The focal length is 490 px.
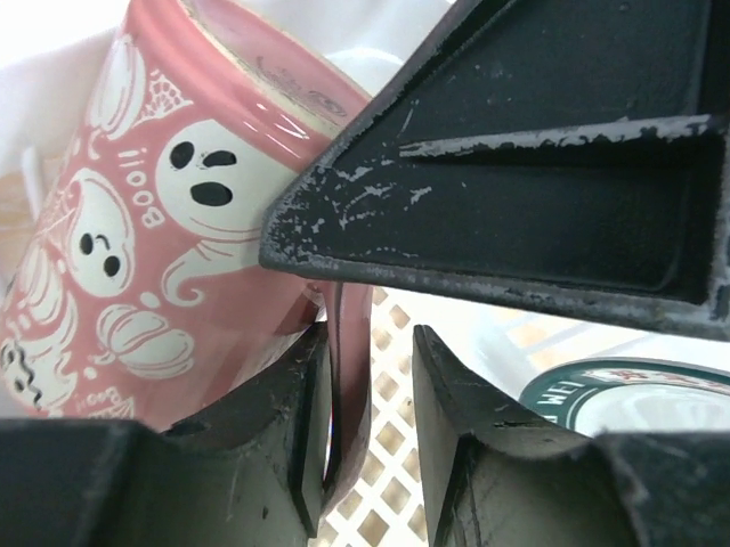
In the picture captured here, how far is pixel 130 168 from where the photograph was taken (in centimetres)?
9.8

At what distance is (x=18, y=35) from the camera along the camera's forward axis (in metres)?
0.104

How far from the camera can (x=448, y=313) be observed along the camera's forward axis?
309mm

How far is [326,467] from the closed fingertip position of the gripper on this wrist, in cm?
3.9

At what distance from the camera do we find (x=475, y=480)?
6.3cm

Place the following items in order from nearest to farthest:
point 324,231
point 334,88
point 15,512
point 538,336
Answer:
point 15,512
point 324,231
point 334,88
point 538,336

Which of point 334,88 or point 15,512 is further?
point 334,88

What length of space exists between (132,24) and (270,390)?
79mm

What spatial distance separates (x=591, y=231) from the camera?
6.9 centimetres

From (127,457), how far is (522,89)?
0.071 meters

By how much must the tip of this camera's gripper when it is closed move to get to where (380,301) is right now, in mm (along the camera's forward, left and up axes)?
(144, -8, 3)

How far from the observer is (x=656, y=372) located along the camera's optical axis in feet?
0.765

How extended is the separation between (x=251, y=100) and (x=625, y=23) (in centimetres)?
6.4

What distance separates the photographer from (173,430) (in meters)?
0.073

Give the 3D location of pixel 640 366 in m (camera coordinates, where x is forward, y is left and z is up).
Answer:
(0.234, -0.133, -0.045)

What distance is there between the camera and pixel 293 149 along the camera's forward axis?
0.322ft

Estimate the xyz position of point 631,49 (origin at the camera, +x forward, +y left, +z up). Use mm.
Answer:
(67, -37, 31)

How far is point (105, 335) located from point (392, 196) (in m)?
0.069

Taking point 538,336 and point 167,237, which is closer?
point 167,237

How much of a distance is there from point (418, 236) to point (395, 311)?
215 mm

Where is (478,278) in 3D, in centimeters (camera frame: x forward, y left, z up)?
(7.4, -1.7, -0.1)

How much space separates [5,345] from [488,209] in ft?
0.376

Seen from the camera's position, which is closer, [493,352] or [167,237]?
[167,237]

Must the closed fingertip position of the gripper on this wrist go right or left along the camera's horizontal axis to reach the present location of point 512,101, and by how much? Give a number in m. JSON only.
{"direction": "right", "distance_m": 0.021}

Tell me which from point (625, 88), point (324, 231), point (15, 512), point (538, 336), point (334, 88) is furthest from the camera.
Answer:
point (538, 336)

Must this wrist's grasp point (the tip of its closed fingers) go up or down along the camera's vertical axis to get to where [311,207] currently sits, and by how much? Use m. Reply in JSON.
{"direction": "up", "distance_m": 0.032}

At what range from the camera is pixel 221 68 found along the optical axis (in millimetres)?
95
